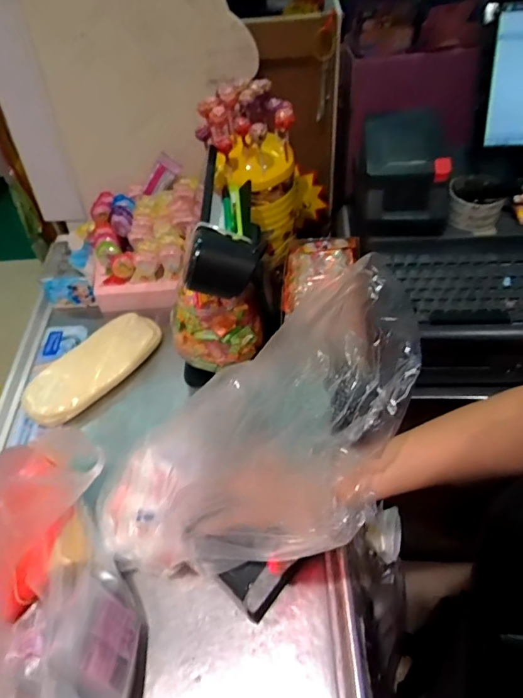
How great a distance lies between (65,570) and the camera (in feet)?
1.649

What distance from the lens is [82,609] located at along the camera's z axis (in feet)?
1.628

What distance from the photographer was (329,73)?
78.2cm

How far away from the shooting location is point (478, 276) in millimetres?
682

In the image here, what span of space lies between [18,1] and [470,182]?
0.725m

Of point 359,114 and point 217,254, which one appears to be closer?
point 217,254

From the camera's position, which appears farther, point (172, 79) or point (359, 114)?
point (359, 114)

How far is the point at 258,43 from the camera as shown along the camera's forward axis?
74.2 cm

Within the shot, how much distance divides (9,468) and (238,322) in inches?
13.85

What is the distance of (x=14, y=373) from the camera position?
2.653 ft

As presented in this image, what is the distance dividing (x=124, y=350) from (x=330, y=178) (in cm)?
49.8

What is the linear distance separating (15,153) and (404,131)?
671 mm

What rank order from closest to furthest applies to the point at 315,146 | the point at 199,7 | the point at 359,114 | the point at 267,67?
the point at 199,7 < the point at 267,67 < the point at 315,146 < the point at 359,114

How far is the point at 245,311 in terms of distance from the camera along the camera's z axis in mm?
702

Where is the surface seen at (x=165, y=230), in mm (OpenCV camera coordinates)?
(-166, -203, 828)

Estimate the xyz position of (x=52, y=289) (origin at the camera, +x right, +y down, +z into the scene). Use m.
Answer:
(-0.380, -0.108, 0.877)

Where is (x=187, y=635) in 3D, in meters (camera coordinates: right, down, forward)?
(-0.087, 0.338, 0.569)

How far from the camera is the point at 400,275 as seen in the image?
69.0cm

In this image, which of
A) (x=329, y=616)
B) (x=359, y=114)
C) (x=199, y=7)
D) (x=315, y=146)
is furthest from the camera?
(x=359, y=114)

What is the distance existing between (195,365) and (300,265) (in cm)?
23.9

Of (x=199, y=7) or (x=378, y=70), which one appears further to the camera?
(x=378, y=70)

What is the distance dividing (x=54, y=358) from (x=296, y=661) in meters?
0.598

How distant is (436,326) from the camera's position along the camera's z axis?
648 millimetres
